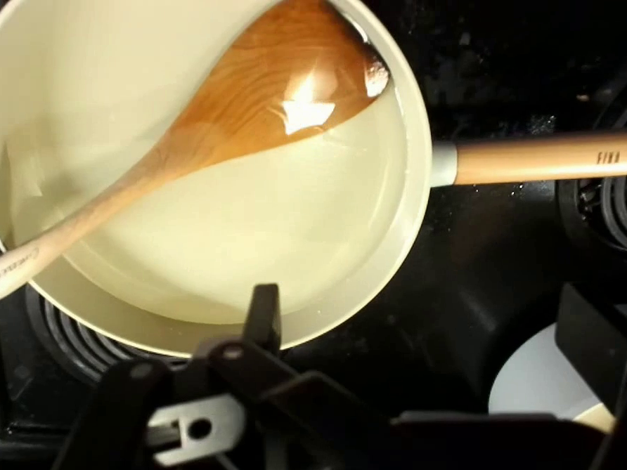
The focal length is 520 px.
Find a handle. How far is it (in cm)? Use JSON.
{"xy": [583, 155], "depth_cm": 36.4}
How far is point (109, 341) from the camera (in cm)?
45.4
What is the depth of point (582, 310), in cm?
14.8
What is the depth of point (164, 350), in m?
0.408
